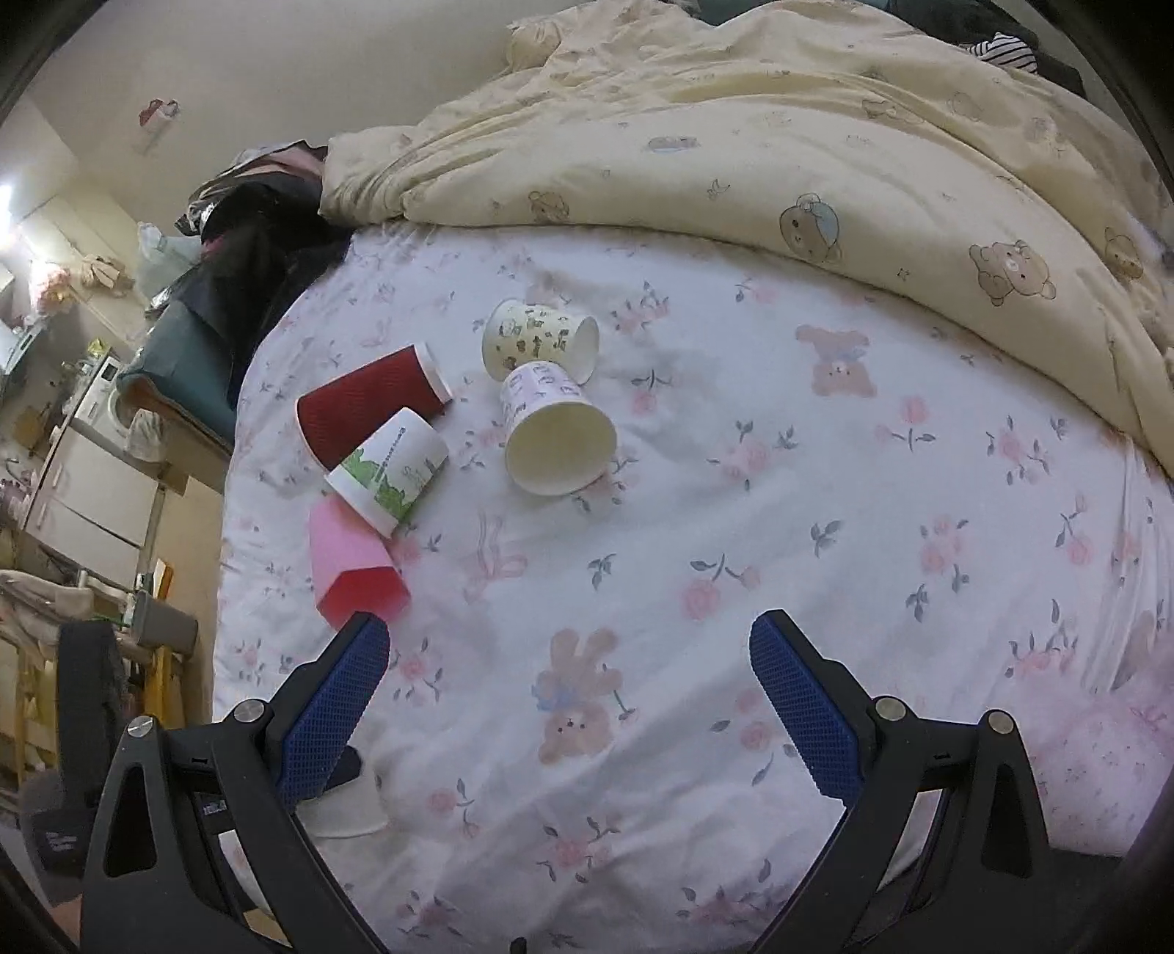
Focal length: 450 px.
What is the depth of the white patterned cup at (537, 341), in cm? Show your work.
Real size ~ 8.7 cm
Edges: (483, 339), (599, 344)
Apparent size = sqrt((599 - 483)**2 + (344 - 339)**2) = 116 px
Depth = focal length * real size / apparent size = 450 * 8.7 / 116 = 33.7 cm
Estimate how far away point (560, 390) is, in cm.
26.2
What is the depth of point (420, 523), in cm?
33.2
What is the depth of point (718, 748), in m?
0.185
